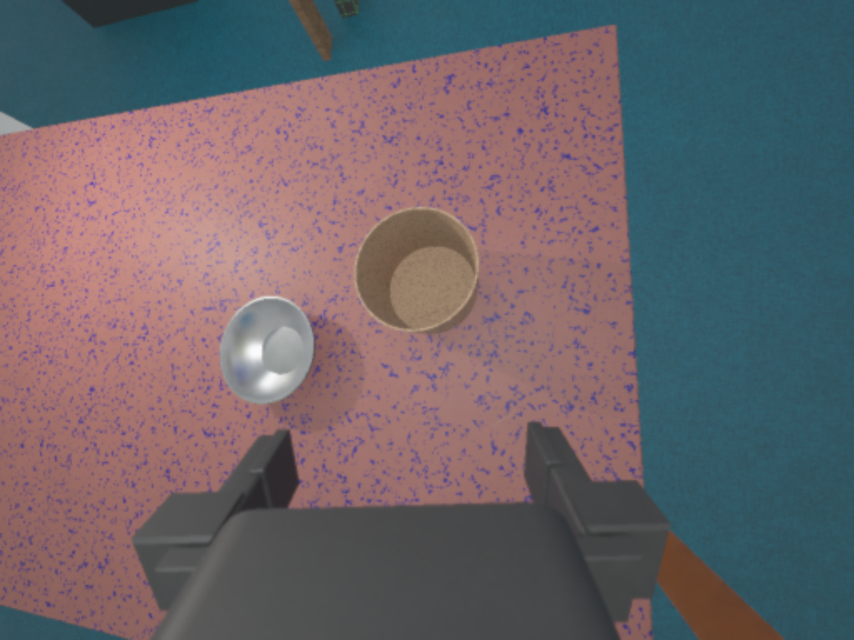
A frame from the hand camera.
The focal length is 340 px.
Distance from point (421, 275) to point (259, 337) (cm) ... 20.9
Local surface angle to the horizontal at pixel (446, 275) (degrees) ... 0
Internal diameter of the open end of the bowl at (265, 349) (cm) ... 11.5
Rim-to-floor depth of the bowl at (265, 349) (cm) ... 2.9
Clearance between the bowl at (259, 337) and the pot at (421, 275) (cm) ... 8.1
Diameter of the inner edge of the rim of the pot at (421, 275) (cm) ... 10.9
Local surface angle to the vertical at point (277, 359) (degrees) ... 90
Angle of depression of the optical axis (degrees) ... 75
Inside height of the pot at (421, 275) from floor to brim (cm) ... 7.6
